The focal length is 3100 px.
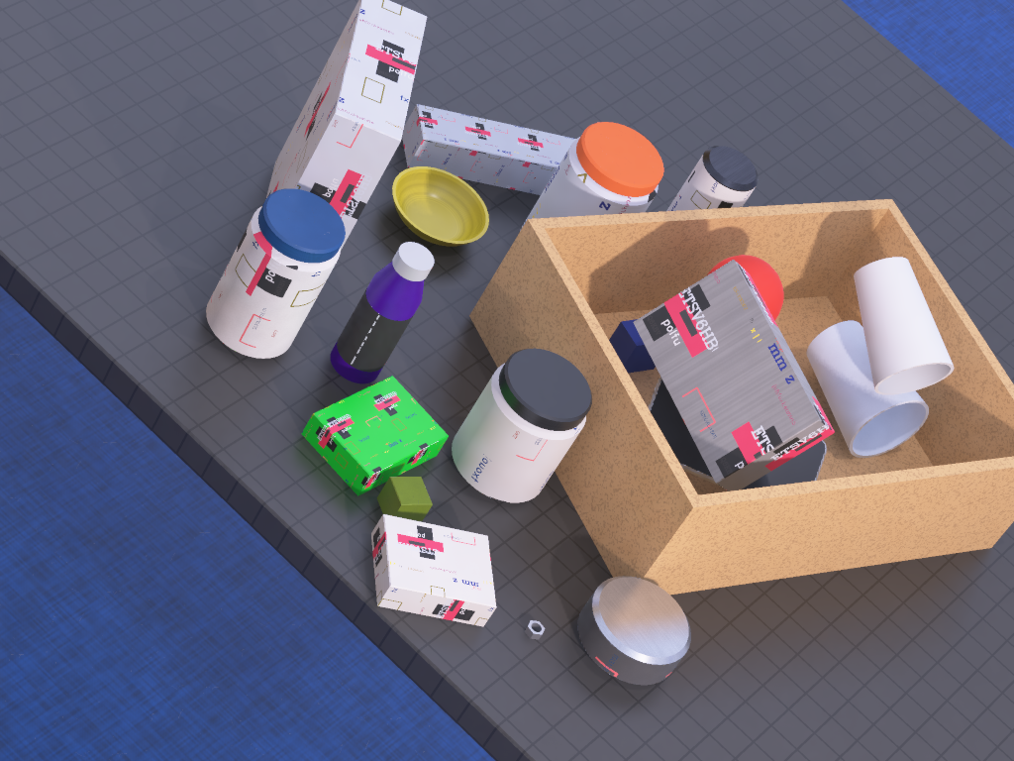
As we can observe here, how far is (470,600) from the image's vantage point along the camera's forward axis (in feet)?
7.69

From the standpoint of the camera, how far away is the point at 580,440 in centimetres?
248.4

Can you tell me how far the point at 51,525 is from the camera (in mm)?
3468

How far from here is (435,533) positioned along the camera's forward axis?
2374 millimetres

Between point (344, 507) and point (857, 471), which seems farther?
point (857, 471)

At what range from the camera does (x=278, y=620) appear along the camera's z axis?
11.530 ft

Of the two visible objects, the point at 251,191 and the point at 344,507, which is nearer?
the point at 344,507

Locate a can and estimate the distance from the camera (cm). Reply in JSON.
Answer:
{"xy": [634, 630], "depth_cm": 238.2}

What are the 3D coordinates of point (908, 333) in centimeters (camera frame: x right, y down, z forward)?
(33.6, -3.9, 258.9)

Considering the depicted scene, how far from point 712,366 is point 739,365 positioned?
0.02 metres

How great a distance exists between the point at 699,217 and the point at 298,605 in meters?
1.08

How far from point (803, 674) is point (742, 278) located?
322mm

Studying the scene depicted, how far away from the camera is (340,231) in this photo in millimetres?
2401

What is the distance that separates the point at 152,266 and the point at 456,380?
265 millimetres

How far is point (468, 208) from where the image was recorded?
8.761 ft

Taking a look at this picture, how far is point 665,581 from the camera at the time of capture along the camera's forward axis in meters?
2.45

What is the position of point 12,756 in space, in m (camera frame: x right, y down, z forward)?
(-0.517, 0.393, 3.236)

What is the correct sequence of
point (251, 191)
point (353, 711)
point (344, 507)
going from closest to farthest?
1. point (344, 507)
2. point (251, 191)
3. point (353, 711)
